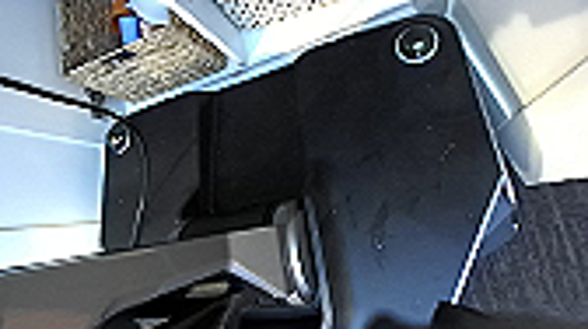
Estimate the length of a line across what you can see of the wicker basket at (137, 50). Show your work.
Real size: about 34.9 cm
Edges: (64, 50), (218, 50)
Size in the image = 218 - 64 = 154 px
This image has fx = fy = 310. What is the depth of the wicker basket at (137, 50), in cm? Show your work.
Depth = focal length * real size / size in the image = 310 * 34.9 / 154 = 70.3 cm
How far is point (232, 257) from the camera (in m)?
0.265
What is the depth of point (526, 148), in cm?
44.9
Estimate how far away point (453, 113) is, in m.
0.382
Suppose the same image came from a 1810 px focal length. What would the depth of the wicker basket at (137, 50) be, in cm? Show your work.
Depth = focal length * real size / size in the image = 1810 * 34.9 / 154 = 410.2 cm
